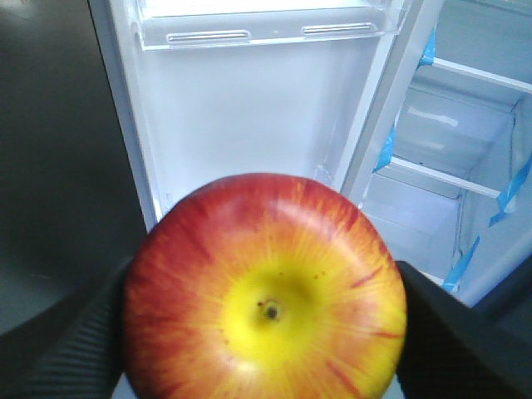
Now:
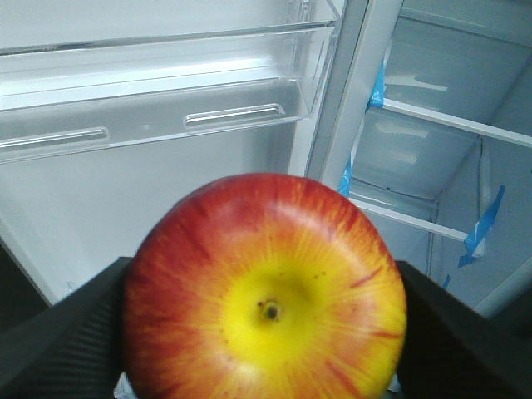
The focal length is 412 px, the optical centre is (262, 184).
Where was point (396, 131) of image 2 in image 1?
[433, 106]
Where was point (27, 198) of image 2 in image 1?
[157, 102]
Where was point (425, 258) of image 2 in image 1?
[454, 226]
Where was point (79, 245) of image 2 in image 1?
[180, 157]
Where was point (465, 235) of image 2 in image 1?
[498, 193]
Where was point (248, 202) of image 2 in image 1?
moved
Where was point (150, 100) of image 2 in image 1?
[273, 15]
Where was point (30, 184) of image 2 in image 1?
[161, 91]
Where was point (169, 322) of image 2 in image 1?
on the gripper
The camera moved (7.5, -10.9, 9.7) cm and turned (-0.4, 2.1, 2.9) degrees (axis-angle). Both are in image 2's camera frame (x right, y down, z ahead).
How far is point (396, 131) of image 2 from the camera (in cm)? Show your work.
Match in image 1: (433, 106)
Lens distortion: small
Corrected for the turn = (433, 106) rotated by (0.4, -2.1, -2.9) degrees = (412, 96)
Disparity in y = 96 - 131 = -35 px
Pixels from centre = 96 - 184 = -88 px
Depth = (focal length * move down - pixels from centre * move ahead) / disparity = (412 * (-10.9) - (-88) * 9.7) / (-35) = (-4490.8 - (-853.6)) / (-35) = -3637.2 / (-35) = 103.9 cm
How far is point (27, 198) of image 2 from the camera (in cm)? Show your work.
Match in image 1: (157, 102)
Lens distortion: small
Corrected for the turn = (157, 102) rotated by (0.4, -2.1, -2.9) degrees = (136, 104)
Disparity in x = 136 - 27 = 109 px
Pixels from centre = 136 - 262 = -126 px
Depth = (focal length * move right - pixels from centre * move ahead) / disparity = (412 * 7.5 - (-126) * 9.7) / 109 = (3090 - (-1222.2)) / 109 = 4312.2 / 109 = 39.6 cm
